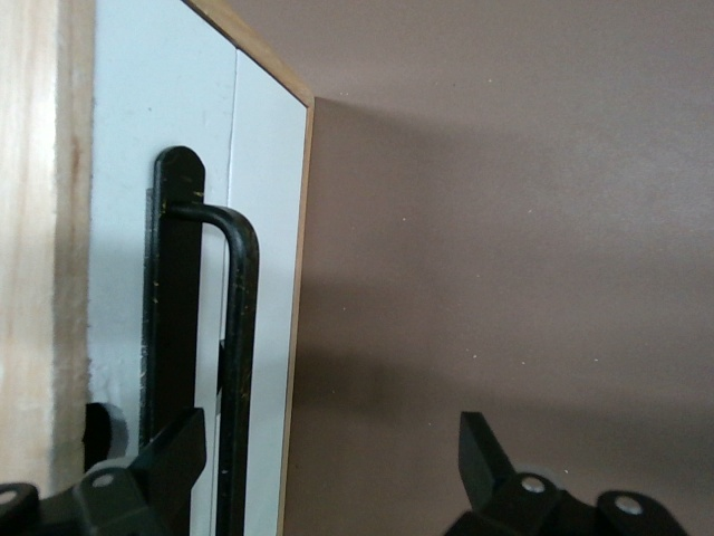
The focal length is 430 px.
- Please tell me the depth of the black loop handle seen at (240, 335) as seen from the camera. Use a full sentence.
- The black loop handle seen at (240, 335) appears at a camera distance of 159 mm.
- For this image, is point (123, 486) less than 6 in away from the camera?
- yep
